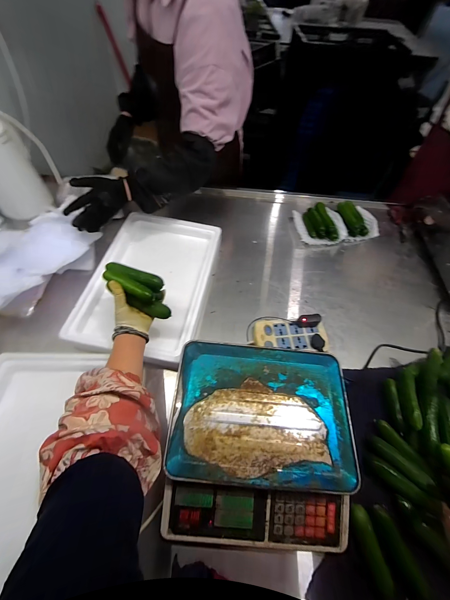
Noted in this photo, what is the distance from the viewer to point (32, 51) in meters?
0.84

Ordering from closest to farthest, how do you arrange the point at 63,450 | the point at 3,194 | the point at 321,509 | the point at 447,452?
1. the point at 63,450
2. the point at 321,509
3. the point at 447,452
4. the point at 3,194

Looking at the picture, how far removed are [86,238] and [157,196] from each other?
23.5 cm

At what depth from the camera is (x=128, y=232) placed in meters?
0.74

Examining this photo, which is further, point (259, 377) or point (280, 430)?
point (259, 377)

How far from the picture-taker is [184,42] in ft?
1.73

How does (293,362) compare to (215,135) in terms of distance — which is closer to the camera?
(293,362)

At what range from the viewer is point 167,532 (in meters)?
0.41

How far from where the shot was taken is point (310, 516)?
16.73 inches

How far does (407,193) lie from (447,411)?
822 mm

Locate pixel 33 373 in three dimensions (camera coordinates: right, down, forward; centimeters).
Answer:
(-44.3, 16.9, 57.1)

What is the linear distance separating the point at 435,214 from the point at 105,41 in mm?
1817

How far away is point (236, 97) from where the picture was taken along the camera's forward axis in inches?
24.95

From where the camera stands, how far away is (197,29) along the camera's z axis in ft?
1.68

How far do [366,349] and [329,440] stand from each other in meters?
0.31

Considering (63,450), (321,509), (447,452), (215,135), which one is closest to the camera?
(63,450)

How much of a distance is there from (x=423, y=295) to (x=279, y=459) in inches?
26.96

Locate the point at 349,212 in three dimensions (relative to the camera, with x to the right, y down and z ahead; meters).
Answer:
(0.425, -0.299, 0.846)

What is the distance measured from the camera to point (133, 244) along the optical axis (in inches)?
29.02

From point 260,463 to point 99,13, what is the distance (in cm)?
205.6

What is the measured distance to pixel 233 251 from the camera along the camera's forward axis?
1109 mm

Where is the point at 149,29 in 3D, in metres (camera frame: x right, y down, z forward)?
(-0.188, -0.672, 0.615)

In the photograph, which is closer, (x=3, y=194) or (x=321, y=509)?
(x=321, y=509)
